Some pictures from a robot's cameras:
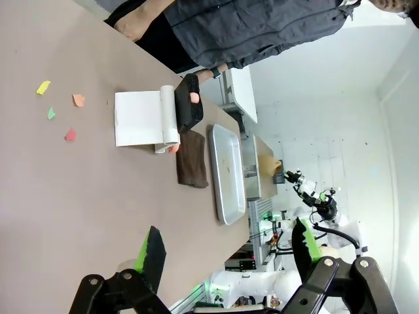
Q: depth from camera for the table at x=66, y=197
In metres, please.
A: 0.3 metres or so.
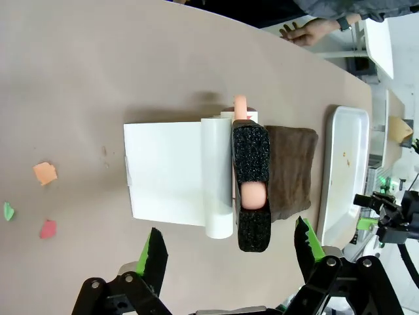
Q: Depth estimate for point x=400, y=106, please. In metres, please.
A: Maybe 2.0 metres.
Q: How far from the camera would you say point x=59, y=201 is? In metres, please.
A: Depth: 0.2 metres.
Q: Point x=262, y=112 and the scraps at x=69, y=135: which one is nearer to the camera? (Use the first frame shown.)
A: The scraps at x=69, y=135, it seems.
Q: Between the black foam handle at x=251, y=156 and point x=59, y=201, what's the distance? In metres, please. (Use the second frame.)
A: 0.2 metres
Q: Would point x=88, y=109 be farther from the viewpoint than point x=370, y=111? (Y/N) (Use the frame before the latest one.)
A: N
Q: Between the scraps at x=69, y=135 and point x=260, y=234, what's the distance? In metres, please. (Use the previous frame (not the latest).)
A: About 2.0 metres apart.
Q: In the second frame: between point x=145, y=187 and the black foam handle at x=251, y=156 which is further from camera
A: I think point x=145, y=187.
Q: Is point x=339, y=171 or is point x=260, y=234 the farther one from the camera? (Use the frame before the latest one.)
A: That would be point x=339, y=171.
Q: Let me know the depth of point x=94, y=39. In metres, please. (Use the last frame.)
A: Approximately 0.2 metres.
